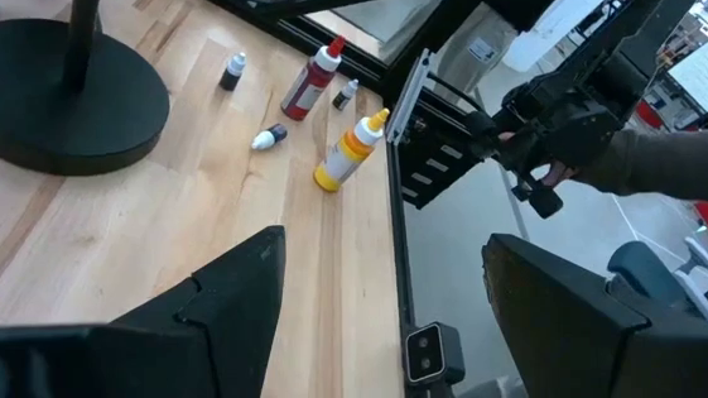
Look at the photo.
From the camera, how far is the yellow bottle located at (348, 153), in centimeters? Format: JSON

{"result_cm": 43}

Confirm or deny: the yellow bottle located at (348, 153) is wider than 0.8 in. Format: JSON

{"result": true}

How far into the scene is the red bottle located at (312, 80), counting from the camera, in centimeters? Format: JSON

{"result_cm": 47}

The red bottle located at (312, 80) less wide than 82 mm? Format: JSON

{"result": true}

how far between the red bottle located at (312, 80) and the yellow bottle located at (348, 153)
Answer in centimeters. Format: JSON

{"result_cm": 10}

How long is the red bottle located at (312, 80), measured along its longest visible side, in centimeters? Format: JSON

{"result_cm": 12}

